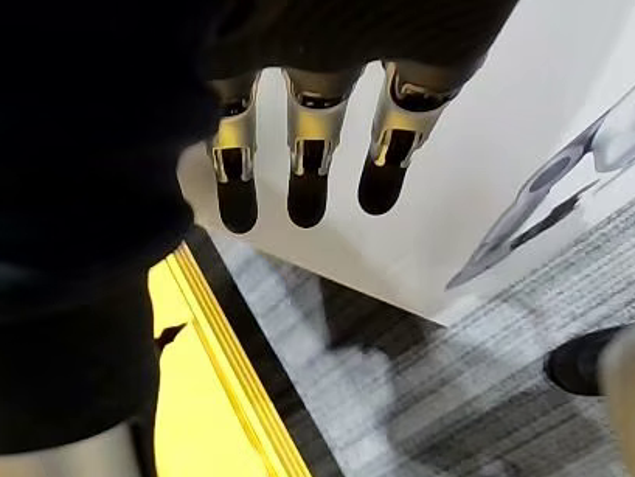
Range to point (517, 372)?
=> 51.6 centimetres
Depth reading at point (548, 369)?
=> 49.9 centimetres
dist point (548, 369) to point (222, 451)?
=> 34.7 centimetres
Give an estimate of the distance between point (308, 395) and point (179, 314).
=> 23.1 centimetres
Please tell me the depth of point (222, 451) as seen from the camera.
=> 42.3 centimetres
